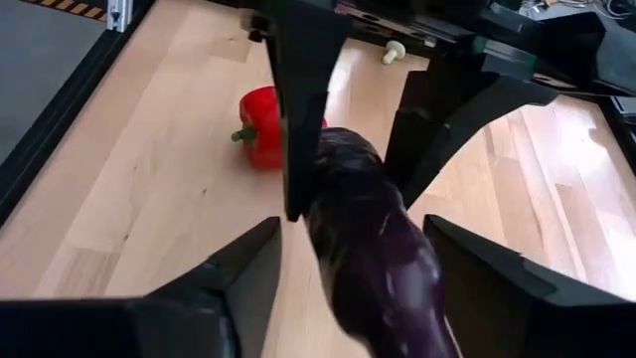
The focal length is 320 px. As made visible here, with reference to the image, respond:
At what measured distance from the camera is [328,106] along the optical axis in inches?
16.67

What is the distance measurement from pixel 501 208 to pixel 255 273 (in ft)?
1.332

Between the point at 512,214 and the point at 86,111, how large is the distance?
1.655 feet

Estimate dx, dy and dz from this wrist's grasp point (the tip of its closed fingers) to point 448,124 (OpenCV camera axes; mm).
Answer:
(42, -41, 22)

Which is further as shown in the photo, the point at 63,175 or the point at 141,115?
the point at 141,115

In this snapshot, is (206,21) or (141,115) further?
(206,21)

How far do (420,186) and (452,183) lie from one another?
0.288 meters

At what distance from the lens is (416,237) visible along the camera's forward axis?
0.095 metres

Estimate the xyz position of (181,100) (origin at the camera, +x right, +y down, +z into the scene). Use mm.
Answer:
(-161, -92, 377)

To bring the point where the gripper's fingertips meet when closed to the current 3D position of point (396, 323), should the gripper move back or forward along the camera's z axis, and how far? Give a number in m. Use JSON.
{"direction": "back", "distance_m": 0.032}

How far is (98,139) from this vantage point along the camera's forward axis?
328mm

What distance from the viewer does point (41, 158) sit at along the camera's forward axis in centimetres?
30.3

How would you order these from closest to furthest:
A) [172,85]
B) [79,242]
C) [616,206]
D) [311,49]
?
1. [311,49]
2. [79,242]
3. [172,85]
4. [616,206]

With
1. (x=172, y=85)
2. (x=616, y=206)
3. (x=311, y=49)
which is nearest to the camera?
(x=311, y=49)

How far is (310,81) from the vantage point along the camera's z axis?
0.346 ft

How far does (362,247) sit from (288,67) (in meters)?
0.060

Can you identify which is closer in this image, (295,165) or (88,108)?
(295,165)

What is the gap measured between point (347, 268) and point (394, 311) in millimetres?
18

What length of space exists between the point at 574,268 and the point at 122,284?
18.72 inches

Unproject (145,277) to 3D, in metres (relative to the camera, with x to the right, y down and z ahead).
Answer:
(-0.145, 0.082, 0.269)

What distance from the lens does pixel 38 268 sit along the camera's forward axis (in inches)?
10.05

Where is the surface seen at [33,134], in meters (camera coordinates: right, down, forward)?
(-0.276, -0.044, 0.310)

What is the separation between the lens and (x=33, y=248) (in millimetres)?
263

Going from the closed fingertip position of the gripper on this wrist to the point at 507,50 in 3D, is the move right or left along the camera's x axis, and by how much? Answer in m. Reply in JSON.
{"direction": "right", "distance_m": 0.061}

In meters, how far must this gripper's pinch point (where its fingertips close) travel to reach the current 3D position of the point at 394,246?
0.022

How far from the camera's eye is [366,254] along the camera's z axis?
0.295 ft

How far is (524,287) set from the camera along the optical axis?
0.063 metres
